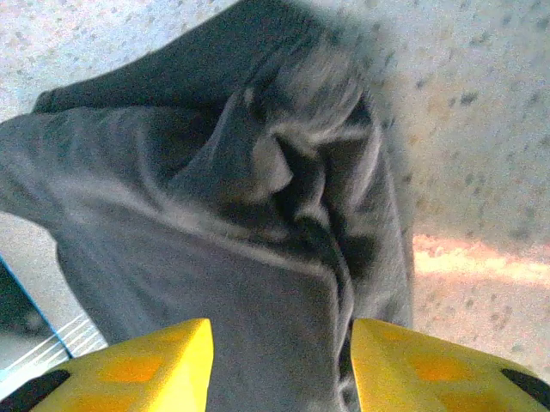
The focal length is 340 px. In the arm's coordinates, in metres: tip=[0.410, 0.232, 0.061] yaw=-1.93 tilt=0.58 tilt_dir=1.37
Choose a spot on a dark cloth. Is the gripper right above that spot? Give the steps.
Dark cloth: pixel (134, 145)
Spot straight below the gripper: (317, 287)
Error right in the image ≈ -0.060 m
Error up in the image ≈ 0.040 m
Image right, in the arm's axes = (cos(yaw), sin(yaw)) = (cos(-1.93), sin(-1.93)) = (-0.352, -0.936)
Image up, in the arm's axes = (-sin(yaw), cos(yaw)) = (0.936, -0.352)
Move = error right * image right + error up * image up = -0.060 * (-0.352, -0.936) + 0.040 * (0.936, -0.352) = (0.059, 0.042) m
New position = tip + move = (0.410, 0.232) + (0.059, 0.042) = (0.469, 0.274) m
Length of the move = sqrt(0.059^2 + 0.042^2) = 0.072 m
Lined up (within 0.02 m)? 0.072 >= 0.02, so no
